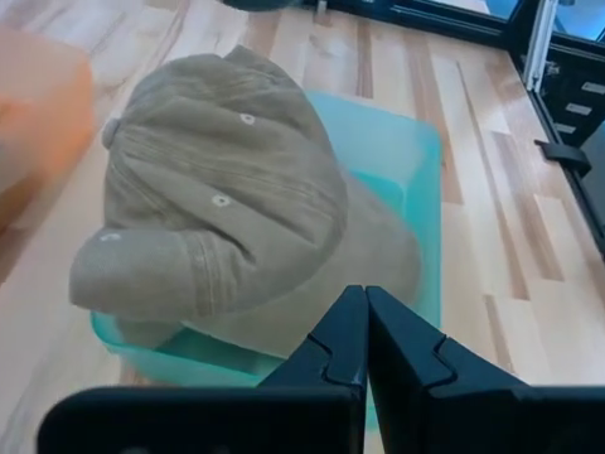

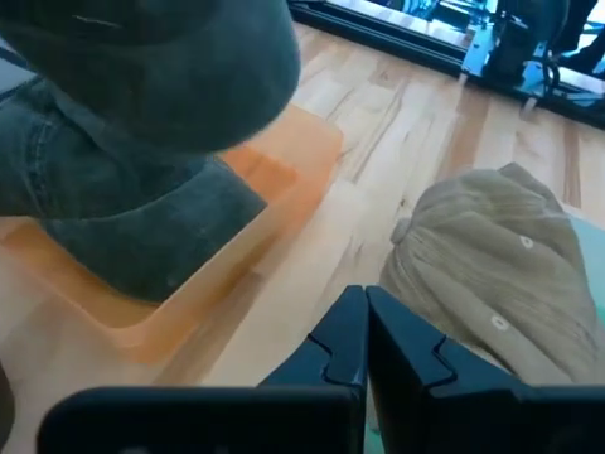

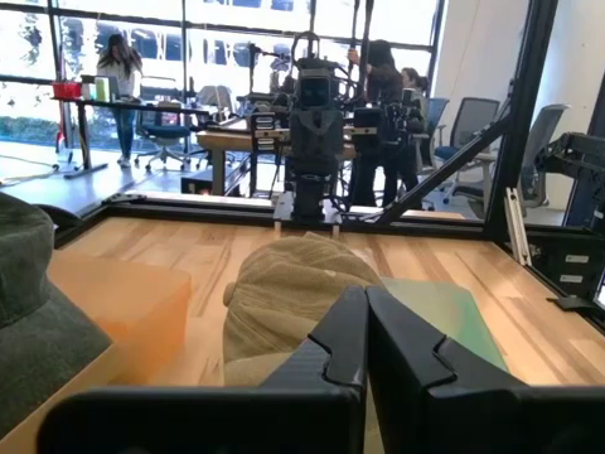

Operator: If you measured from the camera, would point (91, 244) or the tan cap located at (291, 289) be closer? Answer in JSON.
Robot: {"value": "tan cap located at (291, 289)"}
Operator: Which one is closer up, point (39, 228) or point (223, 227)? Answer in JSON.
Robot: {"value": "point (39, 228)"}
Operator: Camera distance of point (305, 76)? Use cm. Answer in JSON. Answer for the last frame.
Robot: {"value_cm": 57.0}
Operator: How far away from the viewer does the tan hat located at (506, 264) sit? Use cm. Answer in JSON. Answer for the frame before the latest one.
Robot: {"value_cm": 21.8}
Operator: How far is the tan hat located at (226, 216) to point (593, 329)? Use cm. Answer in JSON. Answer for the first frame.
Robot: {"value_cm": 32.7}
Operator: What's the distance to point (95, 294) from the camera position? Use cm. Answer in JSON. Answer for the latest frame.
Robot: {"value_cm": 44.4}
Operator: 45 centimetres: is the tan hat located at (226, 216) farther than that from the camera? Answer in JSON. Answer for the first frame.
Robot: {"value": false}
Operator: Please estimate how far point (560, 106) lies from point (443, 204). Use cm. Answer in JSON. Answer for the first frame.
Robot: {"value_cm": 48.6}
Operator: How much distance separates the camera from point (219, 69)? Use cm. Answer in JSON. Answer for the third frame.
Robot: {"value_cm": 402.0}
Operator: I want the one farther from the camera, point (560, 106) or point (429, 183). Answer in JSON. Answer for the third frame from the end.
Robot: {"value": "point (560, 106)"}
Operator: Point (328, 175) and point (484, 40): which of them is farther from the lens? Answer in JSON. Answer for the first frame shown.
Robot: {"value": "point (484, 40)"}
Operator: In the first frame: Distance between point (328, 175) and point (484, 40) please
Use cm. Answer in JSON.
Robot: {"value_cm": 55.5}
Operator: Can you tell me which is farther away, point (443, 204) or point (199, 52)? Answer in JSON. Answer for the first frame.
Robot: {"value": "point (199, 52)"}
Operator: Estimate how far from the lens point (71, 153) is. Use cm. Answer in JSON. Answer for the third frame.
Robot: {"value_cm": 428.2}
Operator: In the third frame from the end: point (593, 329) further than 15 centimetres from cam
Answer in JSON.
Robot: {"value": true}
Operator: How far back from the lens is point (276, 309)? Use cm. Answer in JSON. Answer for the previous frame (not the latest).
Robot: {"value_cm": 32.0}
